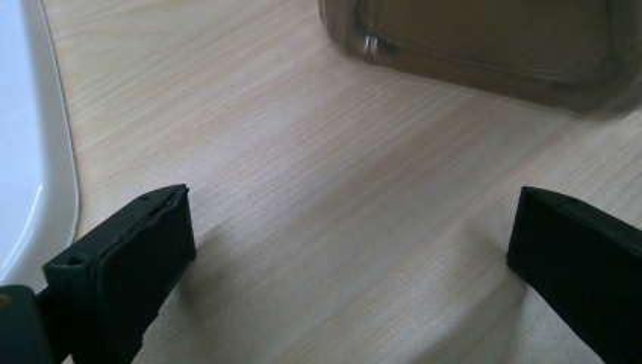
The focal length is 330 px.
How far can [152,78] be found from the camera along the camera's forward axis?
127 mm

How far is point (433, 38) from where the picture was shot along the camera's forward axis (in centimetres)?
13.6

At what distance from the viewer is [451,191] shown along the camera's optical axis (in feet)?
0.346

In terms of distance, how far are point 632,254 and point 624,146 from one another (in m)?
0.082

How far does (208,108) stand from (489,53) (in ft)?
0.373

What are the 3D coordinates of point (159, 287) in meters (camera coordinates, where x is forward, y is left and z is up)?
(0.071, 0.035, -0.023)

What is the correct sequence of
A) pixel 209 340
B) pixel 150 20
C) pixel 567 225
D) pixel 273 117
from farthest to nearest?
pixel 150 20 > pixel 273 117 > pixel 209 340 > pixel 567 225

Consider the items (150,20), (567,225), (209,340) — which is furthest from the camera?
(150,20)

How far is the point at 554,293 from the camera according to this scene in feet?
0.231

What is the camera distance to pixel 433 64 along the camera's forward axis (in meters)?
0.130

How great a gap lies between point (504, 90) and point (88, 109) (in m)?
0.157

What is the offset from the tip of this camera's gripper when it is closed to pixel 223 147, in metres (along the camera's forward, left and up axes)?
(0.000, 0.044, 0.018)

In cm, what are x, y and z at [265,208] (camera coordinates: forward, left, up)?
(10.3, 1.7, -0.9)

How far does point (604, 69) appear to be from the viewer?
0.422ft

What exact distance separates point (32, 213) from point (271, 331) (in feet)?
0.252

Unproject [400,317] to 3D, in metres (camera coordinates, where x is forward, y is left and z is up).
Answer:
(0.089, -0.022, -0.037)

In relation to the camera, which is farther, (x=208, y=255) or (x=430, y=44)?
(x=430, y=44)

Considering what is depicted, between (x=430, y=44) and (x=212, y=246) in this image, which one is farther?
(x=430, y=44)

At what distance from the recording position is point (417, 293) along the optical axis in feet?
0.300

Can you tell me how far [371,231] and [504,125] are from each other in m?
0.064

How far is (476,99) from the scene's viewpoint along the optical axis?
0.122m

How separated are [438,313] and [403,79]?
0.275 feet

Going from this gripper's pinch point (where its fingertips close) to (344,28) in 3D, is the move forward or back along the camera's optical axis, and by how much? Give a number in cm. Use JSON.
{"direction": "forward", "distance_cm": 2.6}

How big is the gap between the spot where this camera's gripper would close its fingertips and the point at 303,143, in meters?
0.026

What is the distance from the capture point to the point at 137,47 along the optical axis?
0.441ft

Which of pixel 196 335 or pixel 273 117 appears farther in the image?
pixel 273 117

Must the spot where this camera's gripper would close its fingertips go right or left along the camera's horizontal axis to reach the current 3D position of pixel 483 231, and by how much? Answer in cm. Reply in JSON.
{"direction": "right", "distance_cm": 3.9}
